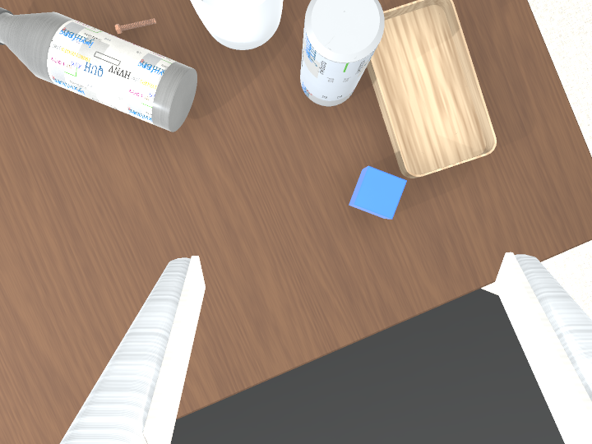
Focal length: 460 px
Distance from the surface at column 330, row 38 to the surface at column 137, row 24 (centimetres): 21.9
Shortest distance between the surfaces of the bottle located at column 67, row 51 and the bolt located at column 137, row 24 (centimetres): 1.6
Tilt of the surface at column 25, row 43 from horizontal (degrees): 29
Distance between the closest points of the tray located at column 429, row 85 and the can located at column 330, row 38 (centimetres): 1.2
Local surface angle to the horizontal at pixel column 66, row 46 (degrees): 2
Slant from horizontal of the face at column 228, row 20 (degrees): 90
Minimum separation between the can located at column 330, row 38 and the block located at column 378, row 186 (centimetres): 6.5
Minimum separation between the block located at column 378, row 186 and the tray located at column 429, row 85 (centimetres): 0.9
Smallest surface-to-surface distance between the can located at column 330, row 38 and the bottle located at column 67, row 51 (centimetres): 9.3
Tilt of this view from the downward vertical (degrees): 2
